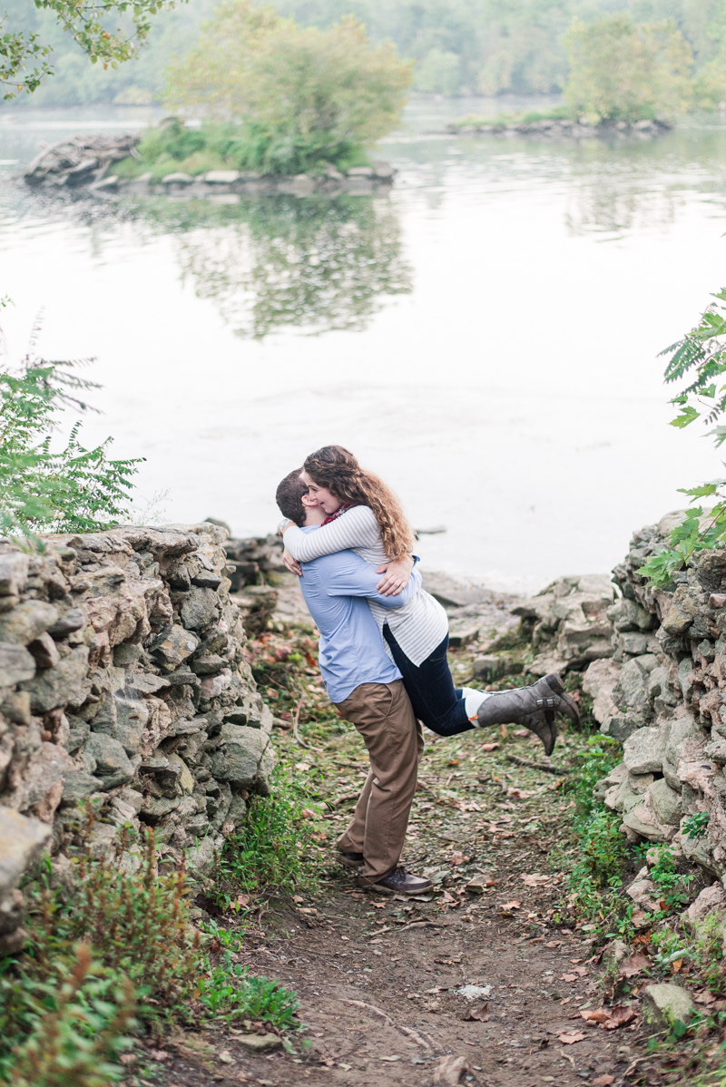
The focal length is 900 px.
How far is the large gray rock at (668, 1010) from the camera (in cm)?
288.9
